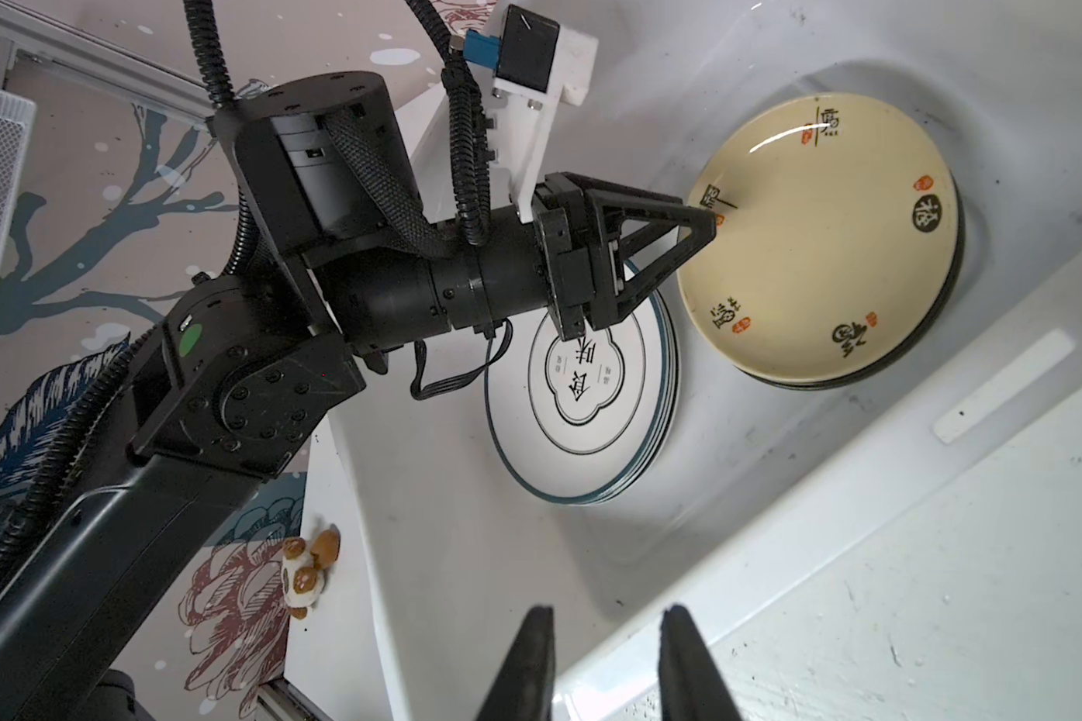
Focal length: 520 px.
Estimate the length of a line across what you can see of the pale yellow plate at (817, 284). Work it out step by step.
Real size ≈ 15.3 cm
Edge pixels: (805, 387), (841, 94)
Apparent size = sqrt((841 - 805)^2 + (387 - 94)^2) = 295 px
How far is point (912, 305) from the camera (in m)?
0.260
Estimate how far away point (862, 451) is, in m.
0.154
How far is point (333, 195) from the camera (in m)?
0.223
